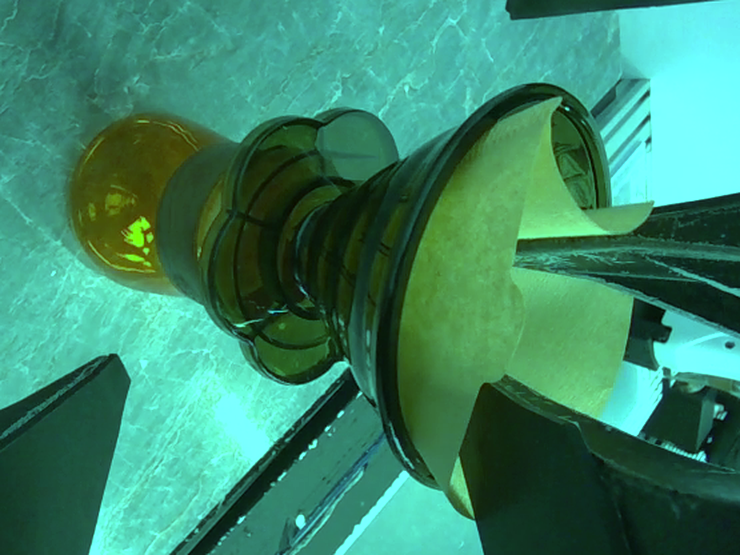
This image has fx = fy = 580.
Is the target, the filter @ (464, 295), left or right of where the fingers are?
Right
